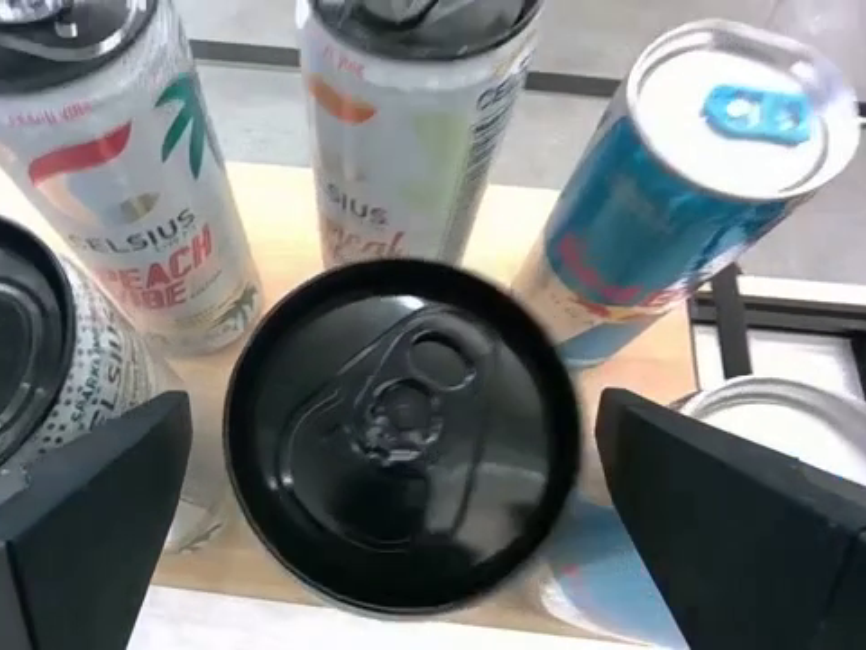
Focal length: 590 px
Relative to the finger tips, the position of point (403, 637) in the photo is lower.
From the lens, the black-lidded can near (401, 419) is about 8.8 centimetres away.
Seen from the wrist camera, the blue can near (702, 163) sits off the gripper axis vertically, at 4.3 centimetres up.
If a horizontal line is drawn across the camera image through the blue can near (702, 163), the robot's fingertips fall below it.
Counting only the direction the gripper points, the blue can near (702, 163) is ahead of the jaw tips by 4.2 centimetres.
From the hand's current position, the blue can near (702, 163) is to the right.
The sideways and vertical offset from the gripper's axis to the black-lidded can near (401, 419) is 0.3 centimetres to the left and 1.1 centimetres up.
